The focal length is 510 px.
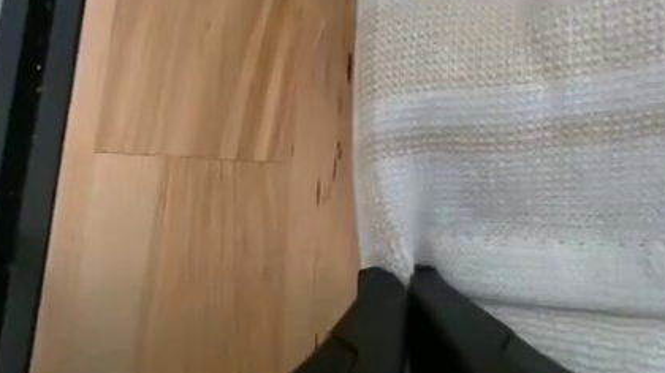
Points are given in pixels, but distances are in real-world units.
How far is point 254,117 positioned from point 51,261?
5.2 cm

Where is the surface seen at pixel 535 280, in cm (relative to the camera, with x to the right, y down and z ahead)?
(4.1, 1.9, 10.0)

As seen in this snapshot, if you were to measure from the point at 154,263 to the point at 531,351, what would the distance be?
77mm

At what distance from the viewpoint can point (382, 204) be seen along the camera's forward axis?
0.103 meters

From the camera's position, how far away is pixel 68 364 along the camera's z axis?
10.4 cm

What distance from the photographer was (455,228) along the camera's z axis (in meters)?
0.104

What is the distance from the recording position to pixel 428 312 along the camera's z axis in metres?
0.084

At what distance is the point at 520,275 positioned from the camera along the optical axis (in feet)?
0.329

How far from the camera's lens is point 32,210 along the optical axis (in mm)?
111

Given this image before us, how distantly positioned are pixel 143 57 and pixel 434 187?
0.072 meters

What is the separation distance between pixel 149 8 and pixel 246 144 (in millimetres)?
40

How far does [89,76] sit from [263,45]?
39 mm

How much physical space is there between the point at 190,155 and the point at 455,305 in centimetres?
6.6

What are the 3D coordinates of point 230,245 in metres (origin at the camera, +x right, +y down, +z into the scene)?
(-0.022, 0.013, 0.110)

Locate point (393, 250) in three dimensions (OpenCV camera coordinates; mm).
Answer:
(12, 13, 102)

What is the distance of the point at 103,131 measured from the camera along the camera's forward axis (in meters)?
0.115

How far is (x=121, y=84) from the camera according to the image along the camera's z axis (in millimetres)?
118

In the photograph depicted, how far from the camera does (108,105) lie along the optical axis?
117 millimetres
